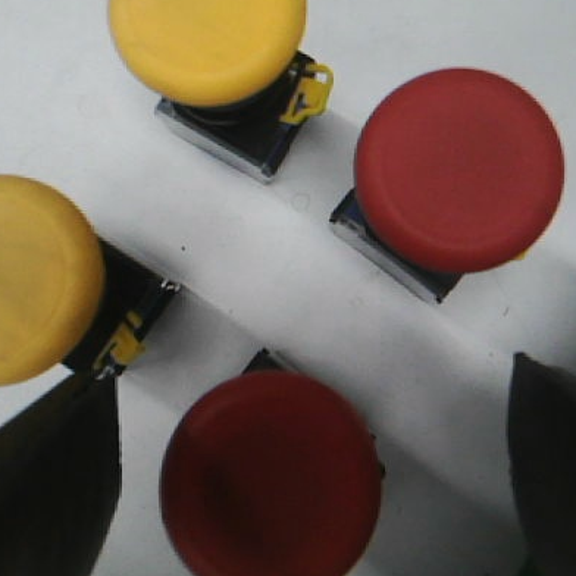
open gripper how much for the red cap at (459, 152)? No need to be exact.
about 0.04 meters
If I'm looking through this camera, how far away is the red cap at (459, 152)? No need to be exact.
about 0.13 meters
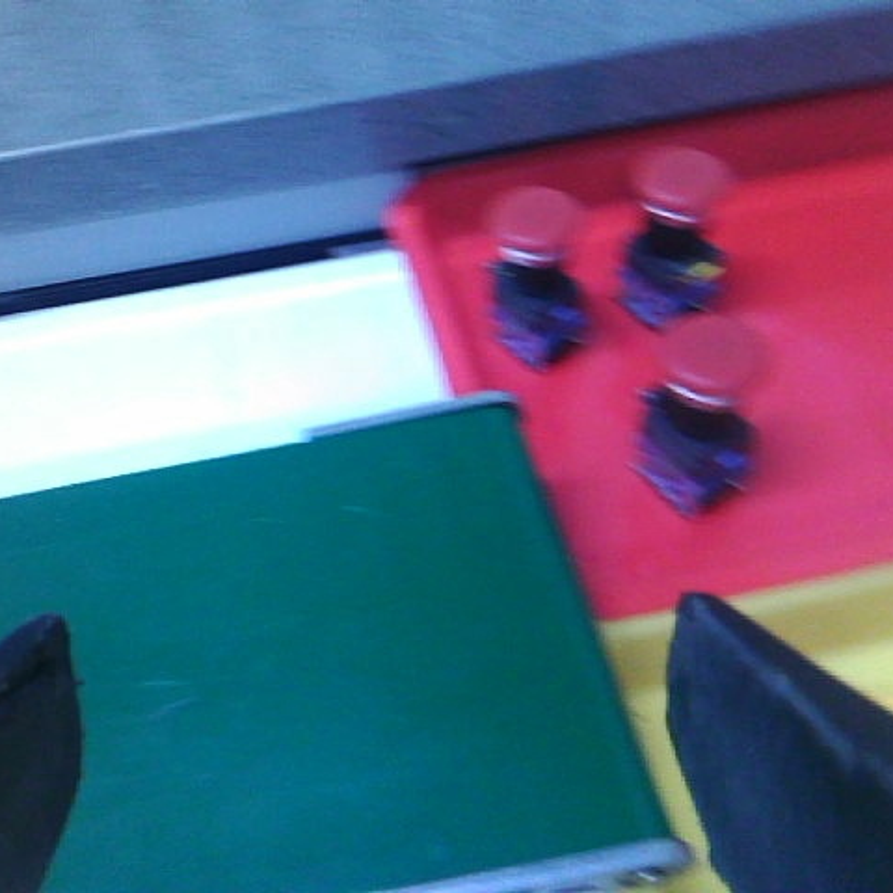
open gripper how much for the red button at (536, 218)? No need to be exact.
about 0.04 meters
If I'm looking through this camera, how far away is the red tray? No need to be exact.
about 0.46 meters
